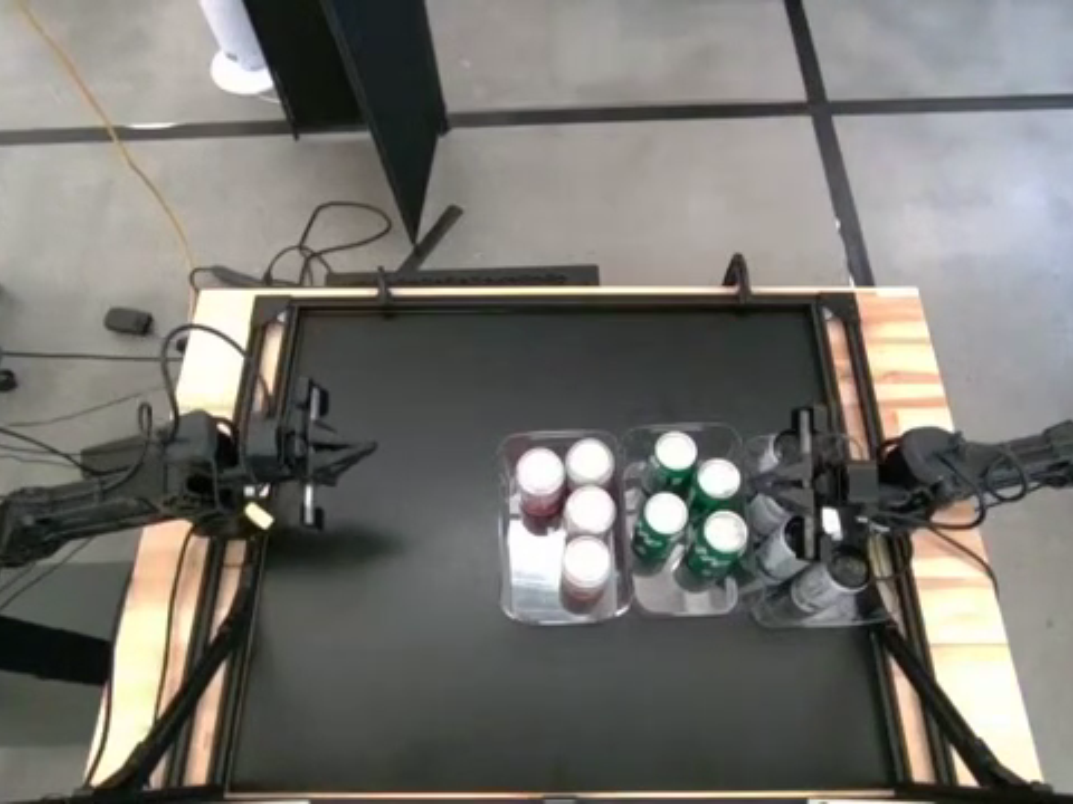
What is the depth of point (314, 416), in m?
0.873
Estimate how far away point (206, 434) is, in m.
0.782
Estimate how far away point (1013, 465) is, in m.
0.860
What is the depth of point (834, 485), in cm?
81.5
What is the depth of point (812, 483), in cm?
83.5
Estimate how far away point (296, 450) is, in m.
0.857
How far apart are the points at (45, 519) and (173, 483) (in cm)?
15.7
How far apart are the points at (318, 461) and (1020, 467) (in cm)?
83.9
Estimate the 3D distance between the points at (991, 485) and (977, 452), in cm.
8.0
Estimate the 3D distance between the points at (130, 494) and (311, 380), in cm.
25.7
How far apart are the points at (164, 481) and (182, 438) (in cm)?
11.5
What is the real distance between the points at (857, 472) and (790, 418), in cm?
12.3
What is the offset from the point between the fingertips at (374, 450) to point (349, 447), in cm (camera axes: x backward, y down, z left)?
0.3, -0.3, 2.8
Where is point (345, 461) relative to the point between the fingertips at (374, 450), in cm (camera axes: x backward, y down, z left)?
0.8, 1.3, 3.2
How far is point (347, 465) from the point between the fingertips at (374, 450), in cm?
4.0
